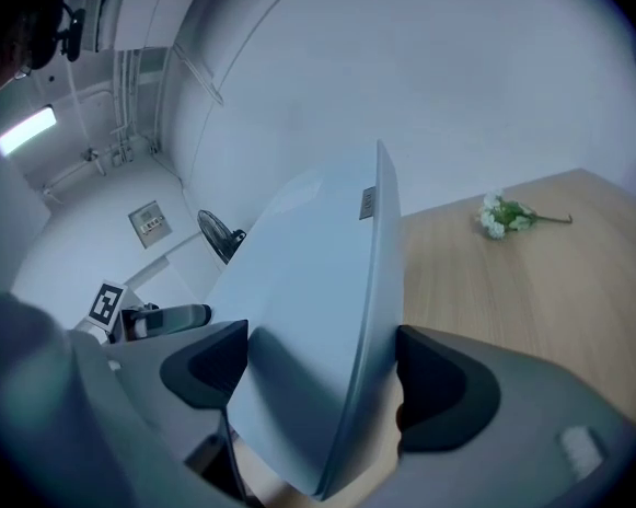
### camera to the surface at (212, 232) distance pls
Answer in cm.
123

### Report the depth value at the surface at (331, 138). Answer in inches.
26

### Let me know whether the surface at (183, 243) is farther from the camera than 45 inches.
Yes.

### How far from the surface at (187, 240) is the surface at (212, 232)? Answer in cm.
124

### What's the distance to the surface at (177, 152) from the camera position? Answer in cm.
153

